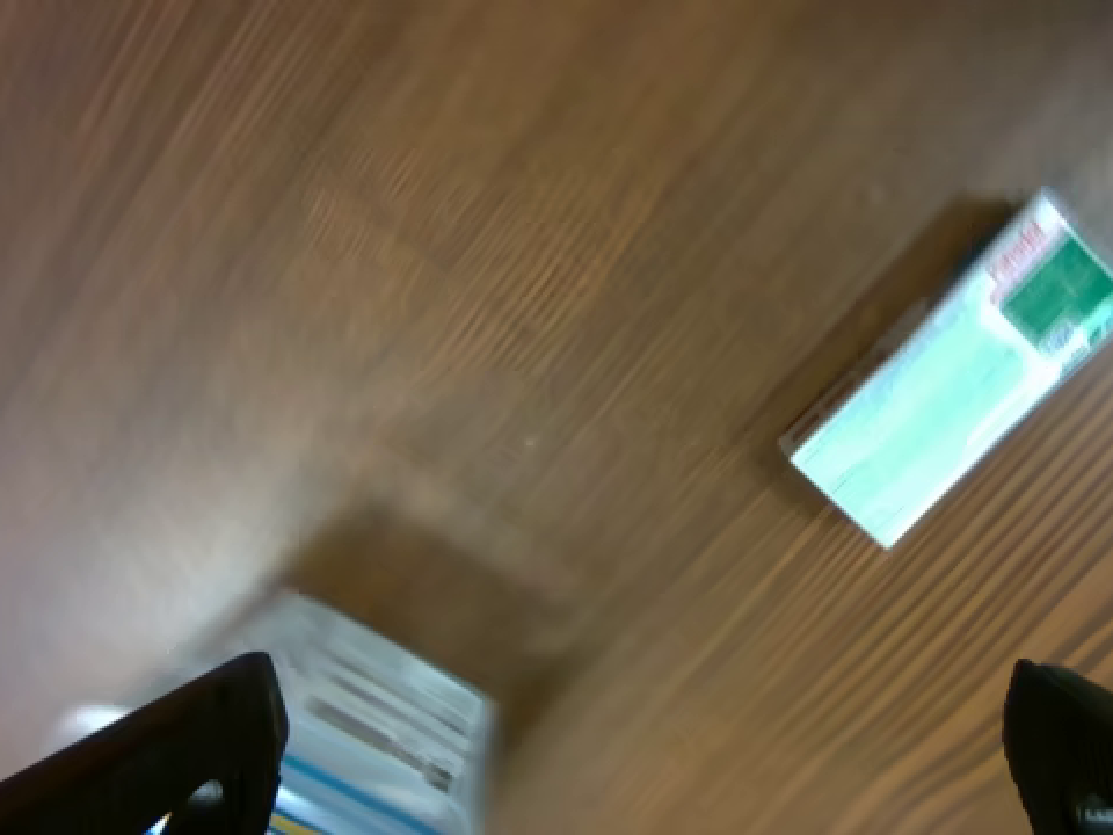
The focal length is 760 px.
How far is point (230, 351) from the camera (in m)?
0.275
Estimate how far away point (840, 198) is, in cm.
26.4
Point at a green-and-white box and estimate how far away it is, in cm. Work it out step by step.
Position in the image: (961, 372)
Edge pixels: (828, 498), (1093, 248)
Size in pixels = sqrt((1093 - 828)^2 + (498 - 248)^2) = 364 px
Physical size: about 12.0 cm
Depth = focal length * physical size / size in pixels = 760 * 12.0 / 364 = 25.1 cm
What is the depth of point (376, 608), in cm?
30.2
